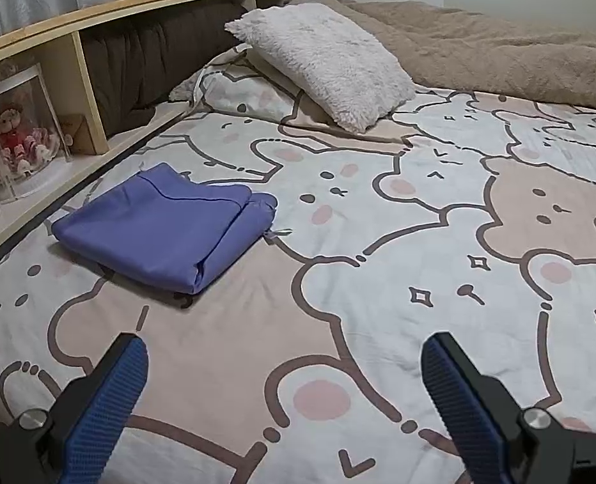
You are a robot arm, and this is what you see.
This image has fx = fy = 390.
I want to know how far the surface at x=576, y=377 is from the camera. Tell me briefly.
In camera coordinates, the surface at x=576, y=377 has a depth of 291 millimetres.

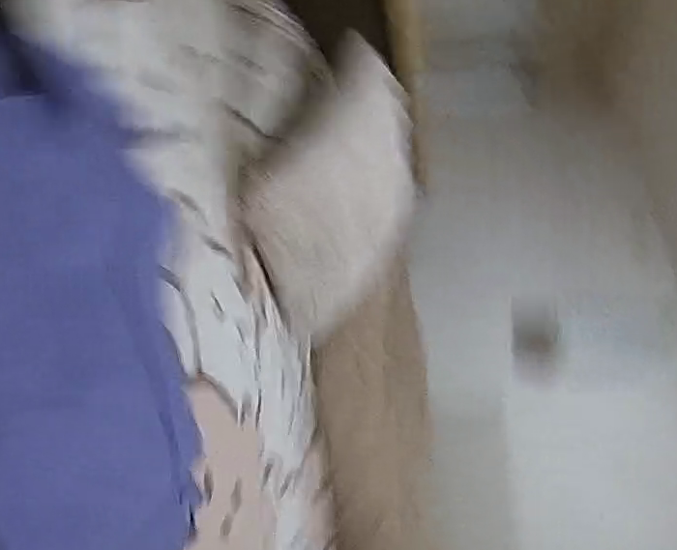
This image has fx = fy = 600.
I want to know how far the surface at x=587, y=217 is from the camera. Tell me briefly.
In camera coordinates, the surface at x=587, y=217 has a depth of 1525 millimetres.

